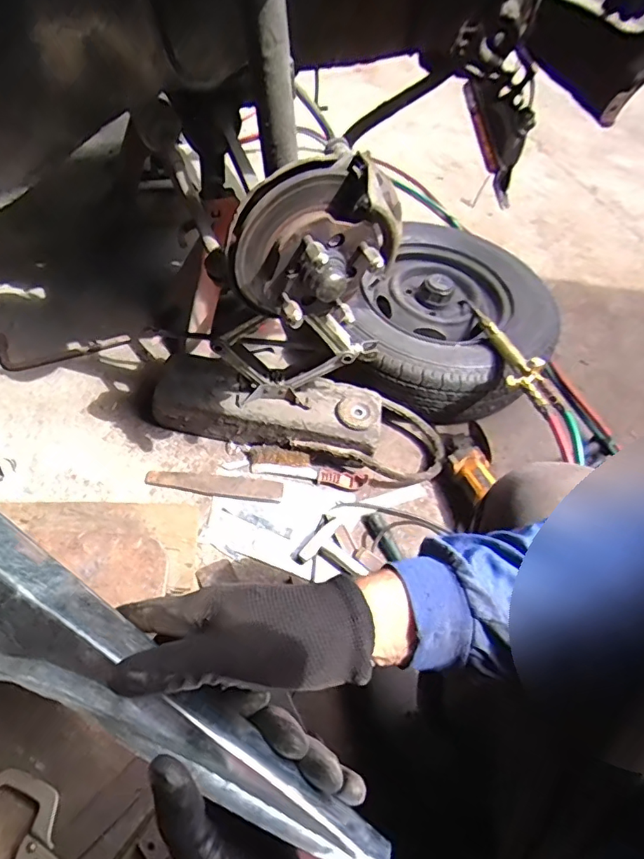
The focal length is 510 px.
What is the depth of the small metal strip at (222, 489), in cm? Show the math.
Edges: (145, 478), (283, 492)
Physical span ≈ 25.6 cm
Apparent span = √((283 − 145)² + (492 − 478)²) = 139 px
Distance from the camera = focal length × physical span ÷ apparent span = 510 × 25.6 ÷ 139 = 93.9 cm
